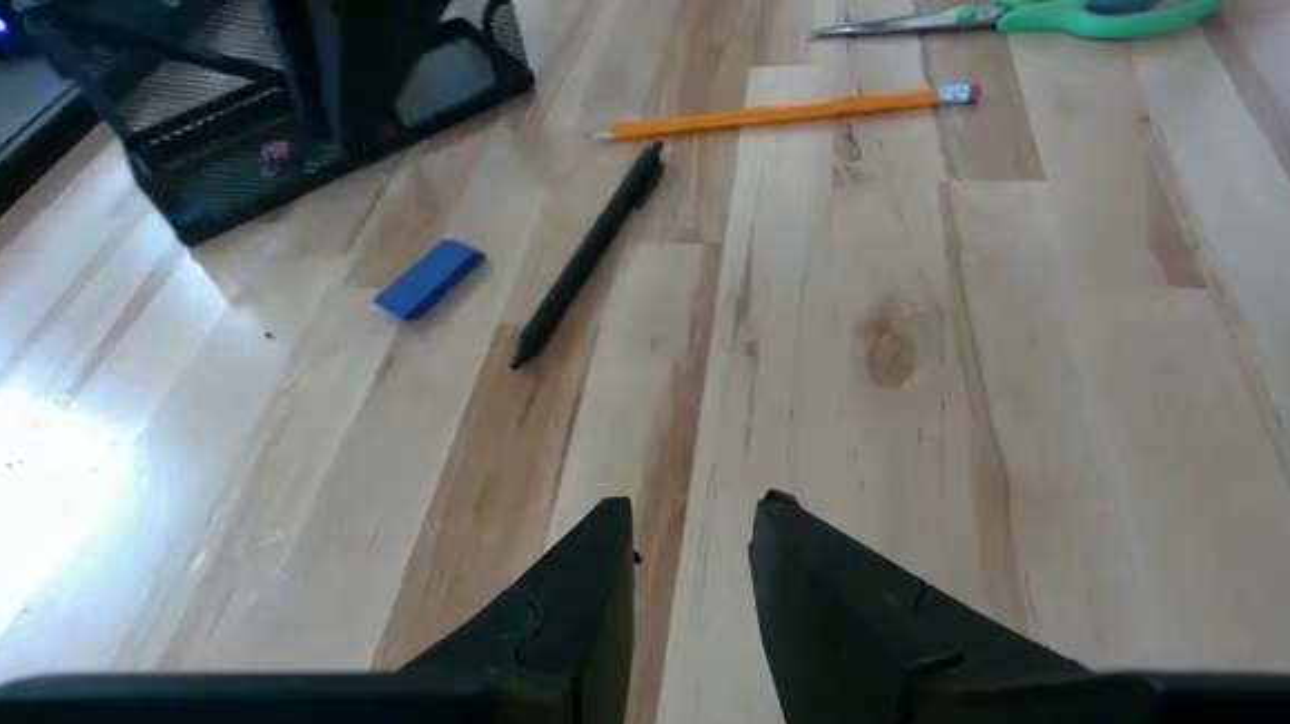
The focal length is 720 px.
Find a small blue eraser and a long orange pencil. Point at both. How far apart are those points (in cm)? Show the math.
Small blue eraser: at (406, 299), depth ≈ 30.2 cm
Long orange pencil: at (956, 92), depth ≈ 33.6 cm
Gap in the image plane ≈ 26.7 cm
Depth gap = 33.6 − 30.2 = 3.4 cm
Straight-line distance = √(gap in the image plane² + depth gap²) = √(26.7² + 3.4²) = 26.9 cm
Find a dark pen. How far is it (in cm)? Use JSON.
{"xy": [640, 179], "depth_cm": 32.7}
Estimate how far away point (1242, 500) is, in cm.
20.5
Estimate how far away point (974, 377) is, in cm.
24.3
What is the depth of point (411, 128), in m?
0.373
